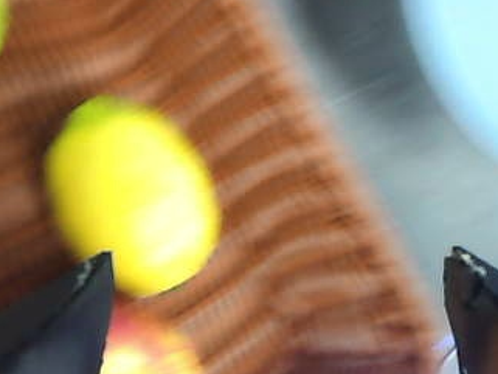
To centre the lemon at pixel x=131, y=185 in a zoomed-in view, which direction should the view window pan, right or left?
left
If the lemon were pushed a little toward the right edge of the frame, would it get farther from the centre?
no
